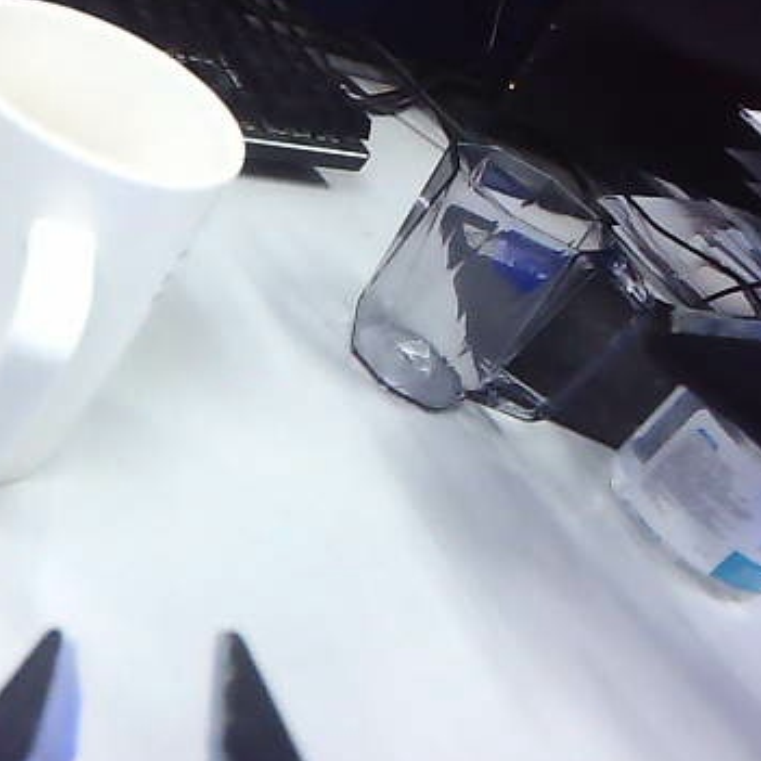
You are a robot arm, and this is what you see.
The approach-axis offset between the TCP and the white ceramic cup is 136mm.
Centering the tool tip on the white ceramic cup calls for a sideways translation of 39mm to the left.
